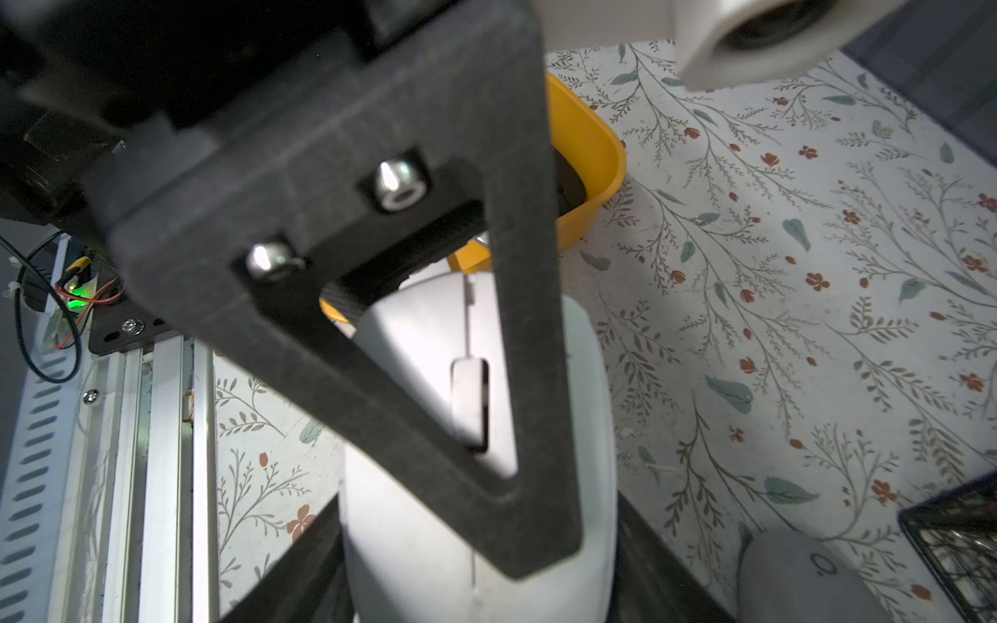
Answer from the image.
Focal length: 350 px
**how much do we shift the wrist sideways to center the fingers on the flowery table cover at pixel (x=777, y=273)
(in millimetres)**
236 millimetres to the right.

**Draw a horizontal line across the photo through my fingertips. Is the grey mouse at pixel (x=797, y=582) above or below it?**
The grey mouse at pixel (x=797, y=582) appears below the fingertips in the photo.

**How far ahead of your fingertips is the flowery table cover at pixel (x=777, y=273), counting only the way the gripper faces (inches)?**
8.0 inches or so.

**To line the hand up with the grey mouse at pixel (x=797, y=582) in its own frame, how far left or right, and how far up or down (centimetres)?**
You'd move 16.2 centimetres to the right and 11.2 centimetres down.

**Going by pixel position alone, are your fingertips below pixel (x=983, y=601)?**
No.

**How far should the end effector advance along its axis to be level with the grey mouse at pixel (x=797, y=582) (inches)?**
About 1.6 inches, forward only.

